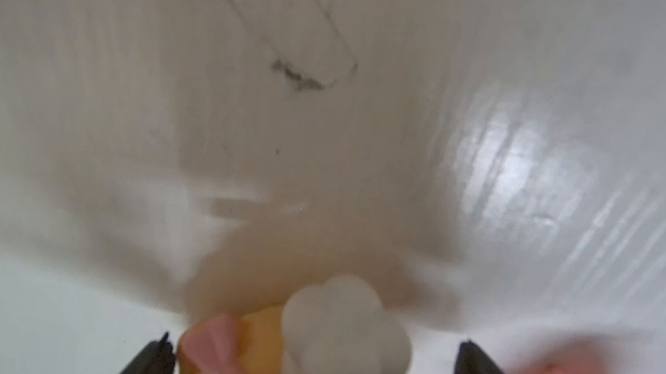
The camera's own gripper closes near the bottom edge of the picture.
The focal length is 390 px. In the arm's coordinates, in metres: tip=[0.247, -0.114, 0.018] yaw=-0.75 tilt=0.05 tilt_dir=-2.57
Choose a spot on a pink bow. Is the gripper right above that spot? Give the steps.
Pink bow: at (209, 343)
Spot straight below the gripper: (313, 362)
Error right in the picture ≈ -0.024 m
Error up in the picture ≈ 0.010 m
Picture right, in the arm's axes = (cos(yaw), sin(yaw)) = (cos(-0.75), sin(-0.75)) = (0.732, -0.682)
Picture up, in the arm's axes = (-sin(yaw), cos(yaw)) = (0.682, 0.732)
Move = error right * picture right + error up * picture up = -0.024 * (0.732, -0.682) + 0.010 * (0.682, 0.732) = (-0.011, 0.024) m
Goal = tip + move = (0.247, -0.114) + (-0.011, 0.024) = (0.236, -0.090) m
Length of the move = sqrt((-0.011)^2 + 0.024^2) = 0.026 m
Lined up (within 0.02 m)? 0.026 >= 0.02, so no
